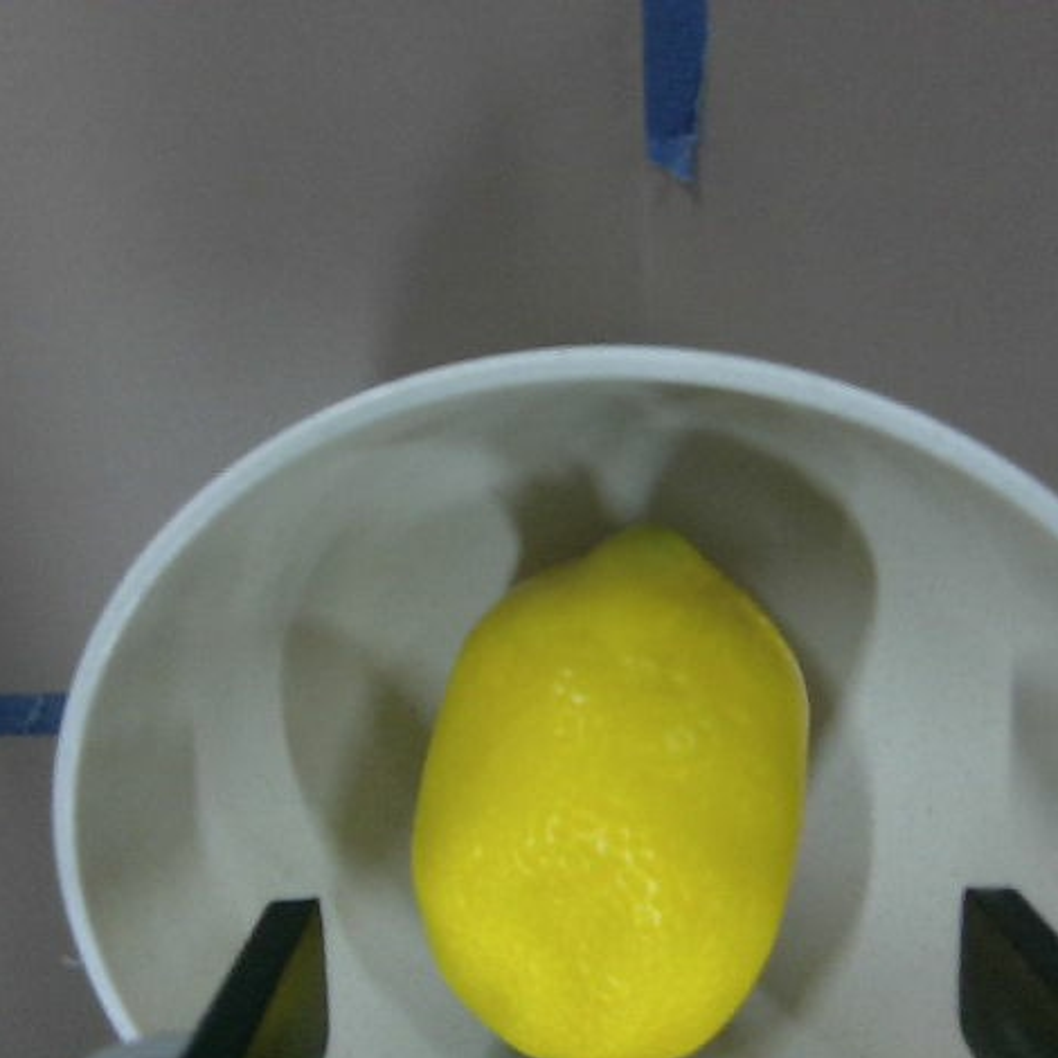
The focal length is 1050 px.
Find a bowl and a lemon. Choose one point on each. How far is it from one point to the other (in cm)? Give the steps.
Bowl: pixel (1020, 732), depth ~ 16.5 cm
Lemon: pixel (611, 788), depth ~ 14.3 cm
Difference across the image ~ 6.6 cm
Depth difference = 16.5 - 14.3 = 2.2 cm
Total distance = sqrt(difference across the image**2 + depth difference**2) = sqrt(6.6**2 + 2.2**2) = 7.0 cm
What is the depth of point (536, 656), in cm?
14.9
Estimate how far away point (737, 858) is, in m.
0.144
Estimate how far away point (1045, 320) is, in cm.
16.8
